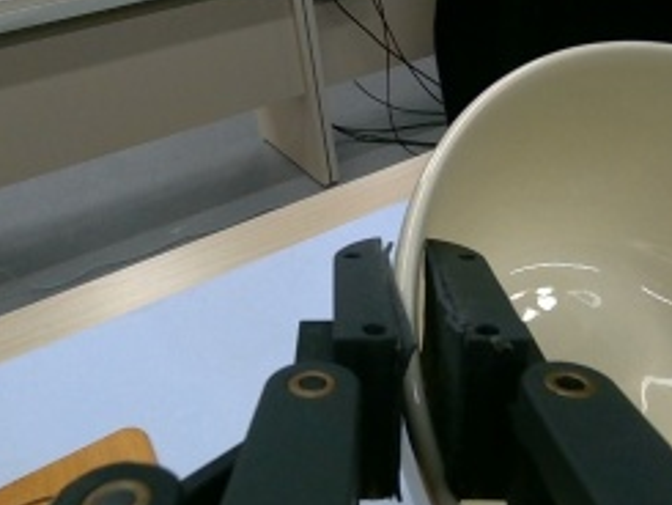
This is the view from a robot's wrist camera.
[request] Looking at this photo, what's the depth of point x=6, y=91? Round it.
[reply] 5 feet
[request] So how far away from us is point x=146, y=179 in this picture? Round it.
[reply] 7 feet
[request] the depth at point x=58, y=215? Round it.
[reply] 7 feet
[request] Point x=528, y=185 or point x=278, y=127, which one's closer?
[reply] point x=528, y=185
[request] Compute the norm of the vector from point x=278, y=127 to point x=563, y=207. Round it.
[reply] 7 feet
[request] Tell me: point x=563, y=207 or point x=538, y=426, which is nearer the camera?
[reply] point x=538, y=426
